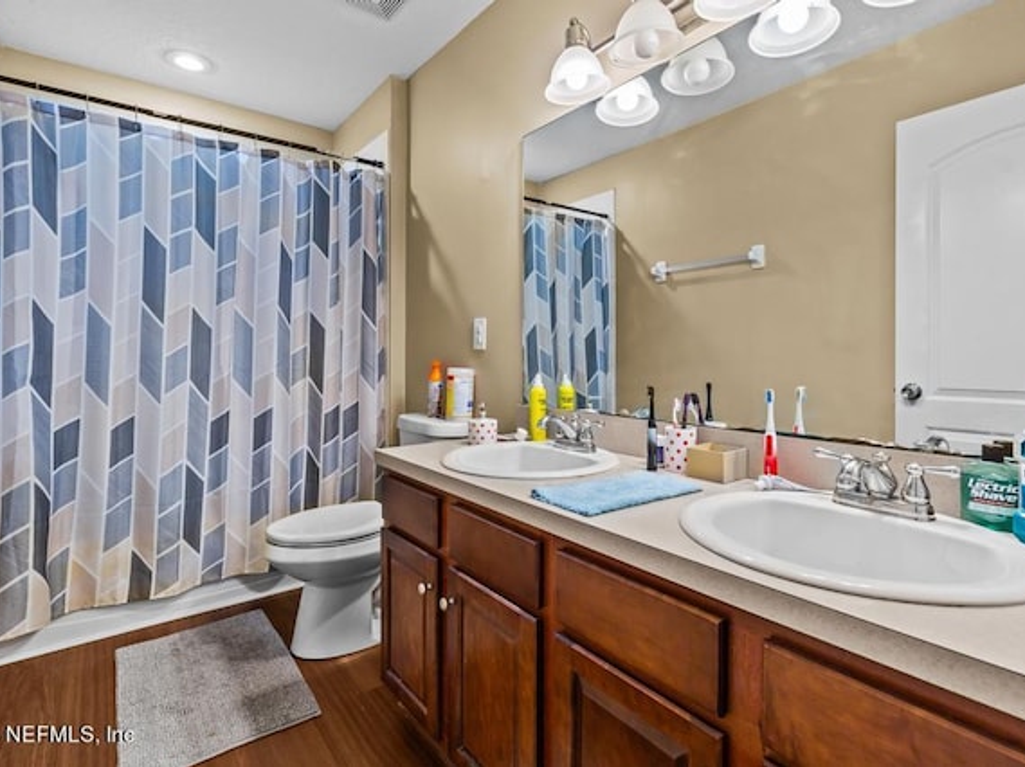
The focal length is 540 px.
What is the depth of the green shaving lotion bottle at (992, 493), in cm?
87.1
